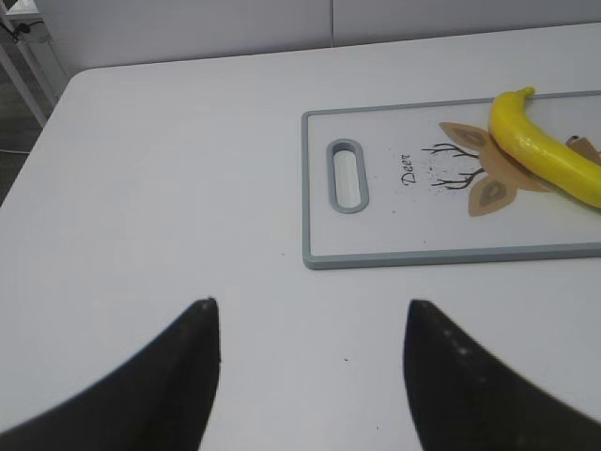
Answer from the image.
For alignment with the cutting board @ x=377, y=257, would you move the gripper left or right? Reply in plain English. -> To center on the cutting board @ x=377, y=257, the arm must translate right.
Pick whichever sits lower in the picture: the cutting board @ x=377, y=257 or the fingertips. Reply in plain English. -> In the picture, the fingertips appear lower than the cutting board @ x=377, y=257.
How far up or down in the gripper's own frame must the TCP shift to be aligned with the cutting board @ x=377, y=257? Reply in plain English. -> The TCP, moving up or down in gripper coordinates to center on the cutting board @ x=377, y=257, needs to go 11.1 centimeters down.
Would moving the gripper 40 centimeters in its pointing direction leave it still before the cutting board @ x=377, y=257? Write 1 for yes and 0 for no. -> 0
